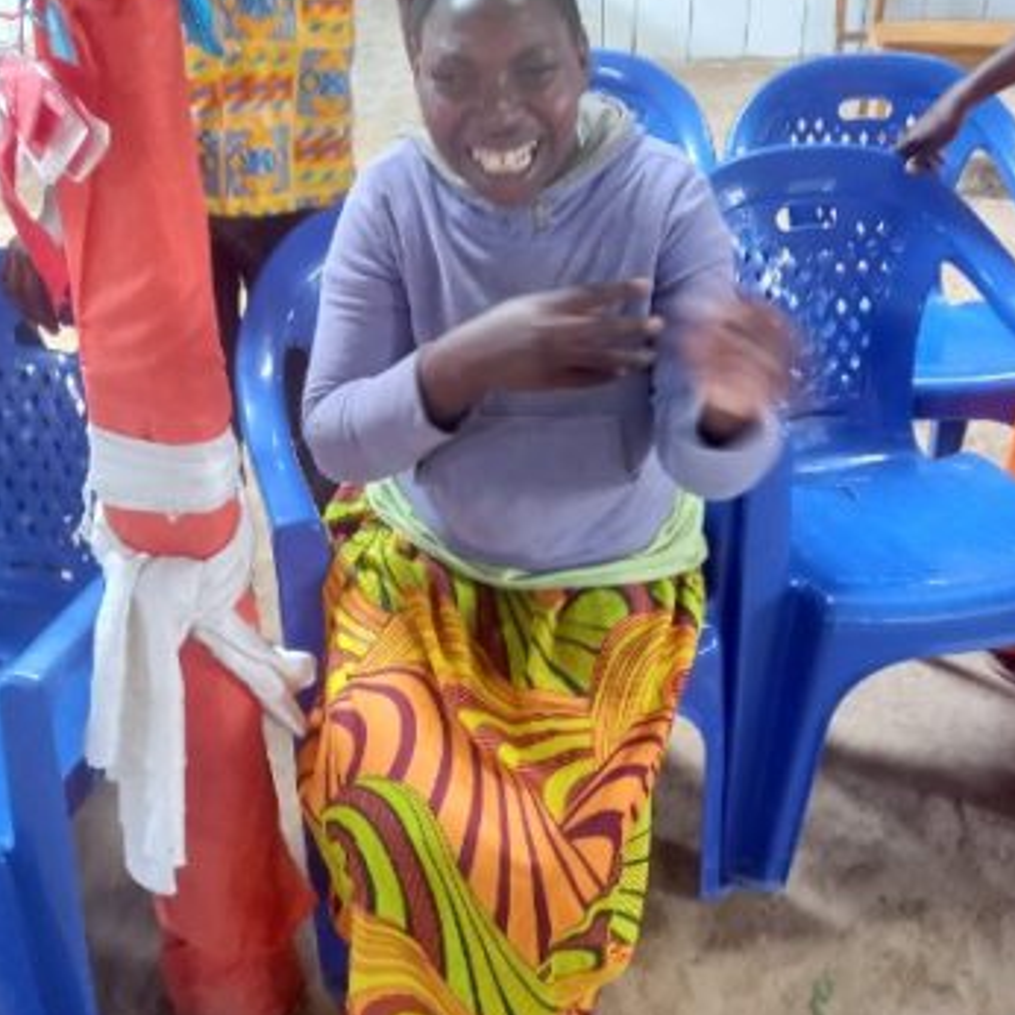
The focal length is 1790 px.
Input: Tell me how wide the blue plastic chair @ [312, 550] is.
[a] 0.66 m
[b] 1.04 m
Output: [a] 0.66 m
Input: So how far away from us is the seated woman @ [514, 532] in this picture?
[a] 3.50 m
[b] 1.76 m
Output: [b] 1.76 m
